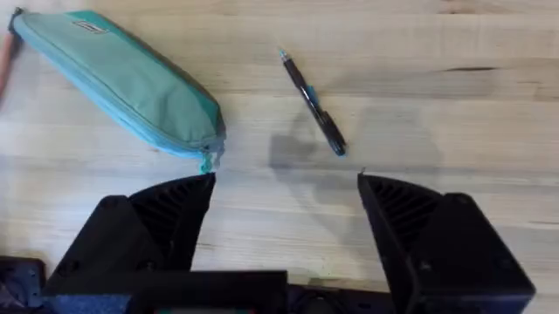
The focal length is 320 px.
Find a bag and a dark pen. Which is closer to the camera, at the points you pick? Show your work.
Bag: at (113, 74), depth ≈ 31.7 cm
Dark pen: at (312, 103), depth ≈ 37.5 cm
Compare the depths: 31.7 < 37.5
Closer: bag
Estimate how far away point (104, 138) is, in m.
0.421
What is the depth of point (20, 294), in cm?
46.2
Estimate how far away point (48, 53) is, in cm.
30.9
